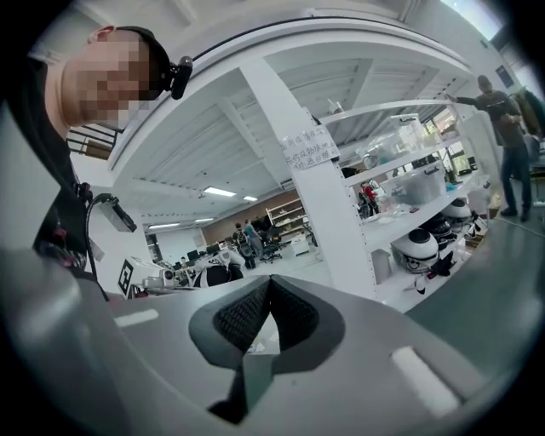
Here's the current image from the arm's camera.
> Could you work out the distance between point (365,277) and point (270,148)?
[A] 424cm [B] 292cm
B
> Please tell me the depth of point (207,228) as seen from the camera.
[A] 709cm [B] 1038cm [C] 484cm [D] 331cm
C
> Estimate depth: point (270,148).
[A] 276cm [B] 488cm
A
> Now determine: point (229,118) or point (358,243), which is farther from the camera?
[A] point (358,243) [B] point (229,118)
B
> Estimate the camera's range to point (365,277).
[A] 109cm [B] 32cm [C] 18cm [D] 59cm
D
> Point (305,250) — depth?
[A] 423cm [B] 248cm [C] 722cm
A
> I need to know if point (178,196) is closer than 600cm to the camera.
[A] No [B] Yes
B
